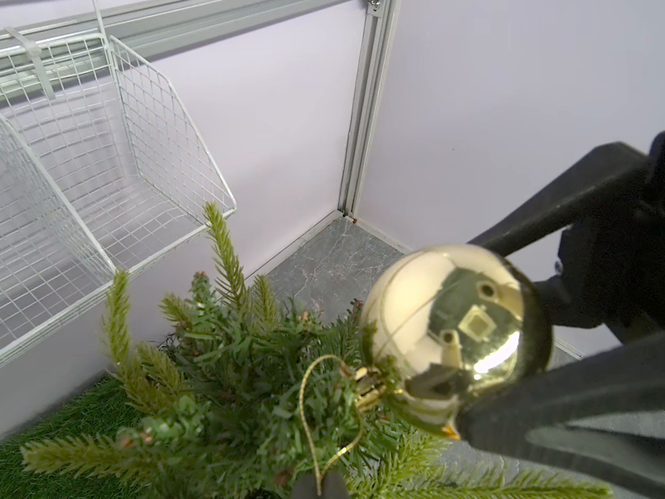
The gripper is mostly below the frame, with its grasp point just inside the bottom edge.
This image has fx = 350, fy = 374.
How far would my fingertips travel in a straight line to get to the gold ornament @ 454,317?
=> 58 mm
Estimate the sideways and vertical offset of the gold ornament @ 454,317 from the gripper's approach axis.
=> 37 mm right, then 42 mm up
